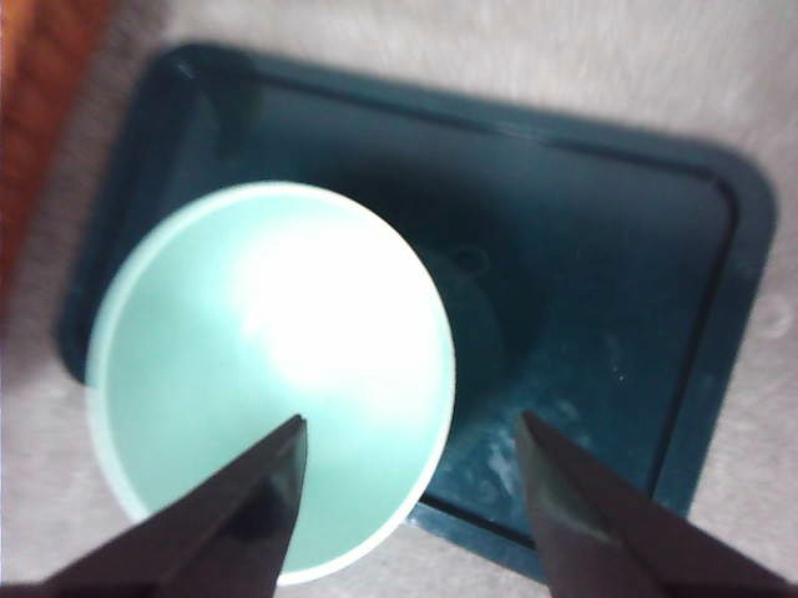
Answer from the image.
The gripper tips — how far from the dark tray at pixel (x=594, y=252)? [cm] 11.3
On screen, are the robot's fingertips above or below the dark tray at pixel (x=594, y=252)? below
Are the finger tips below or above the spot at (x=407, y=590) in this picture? above
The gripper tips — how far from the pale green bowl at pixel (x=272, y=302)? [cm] 11.8
